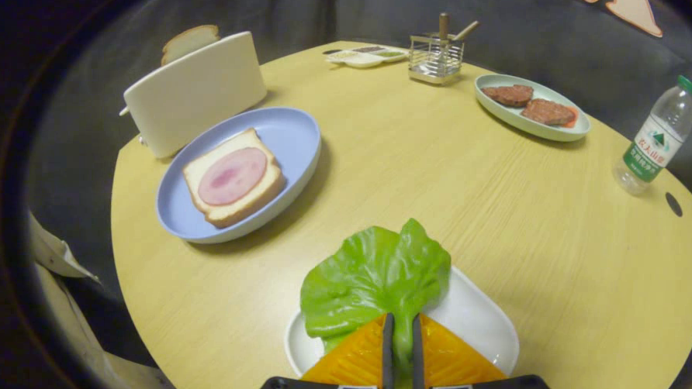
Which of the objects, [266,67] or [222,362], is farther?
[266,67]

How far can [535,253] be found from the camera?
173 millimetres

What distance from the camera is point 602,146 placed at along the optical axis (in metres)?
0.25

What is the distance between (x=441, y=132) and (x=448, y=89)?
0.527 feet

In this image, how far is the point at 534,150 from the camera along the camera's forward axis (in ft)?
0.86

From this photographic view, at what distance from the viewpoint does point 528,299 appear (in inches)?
5.81

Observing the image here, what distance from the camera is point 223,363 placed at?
0.490ft

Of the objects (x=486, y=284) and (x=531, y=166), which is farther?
(x=531, y=166)

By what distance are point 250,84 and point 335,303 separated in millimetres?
407

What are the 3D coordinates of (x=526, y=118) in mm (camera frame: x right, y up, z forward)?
(225, 124, 260)

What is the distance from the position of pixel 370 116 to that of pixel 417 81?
16.1 centimetres

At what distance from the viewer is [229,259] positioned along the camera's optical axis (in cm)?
22.1

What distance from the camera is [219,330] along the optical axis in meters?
0.17

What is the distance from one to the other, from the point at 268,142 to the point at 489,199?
0.885 ft

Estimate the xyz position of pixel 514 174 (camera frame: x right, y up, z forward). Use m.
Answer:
(0.184, 0.031, 0.238)

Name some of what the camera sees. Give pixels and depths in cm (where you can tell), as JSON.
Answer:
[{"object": "water bottle", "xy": [655, 137]}, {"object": "blue plate", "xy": [293, 137], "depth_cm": 30.6}, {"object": "toaster", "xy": [196, 91]}, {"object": "white tray", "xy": [484, 320]}, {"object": "round wooden table", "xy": [449, 187], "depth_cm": 24.1}, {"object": "bread", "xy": [233, 178], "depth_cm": 24.8}]

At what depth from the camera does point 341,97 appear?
0.41 metres

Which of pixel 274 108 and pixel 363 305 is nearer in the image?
pixel 363 305
